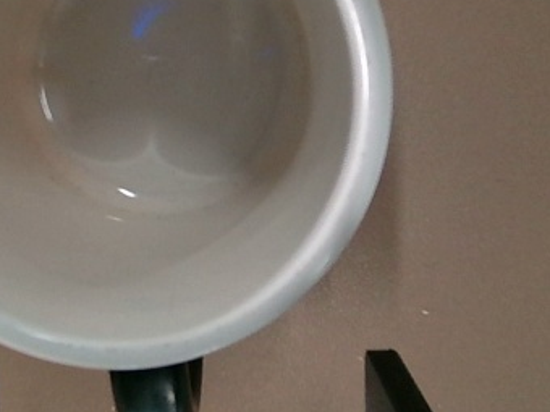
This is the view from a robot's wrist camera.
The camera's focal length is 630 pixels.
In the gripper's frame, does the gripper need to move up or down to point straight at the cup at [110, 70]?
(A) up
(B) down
(A) up
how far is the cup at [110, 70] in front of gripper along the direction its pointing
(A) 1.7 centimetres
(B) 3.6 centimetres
(B) 3.6 centimetres
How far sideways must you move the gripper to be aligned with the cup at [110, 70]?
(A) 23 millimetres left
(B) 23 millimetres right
(A) 23 millimetres left
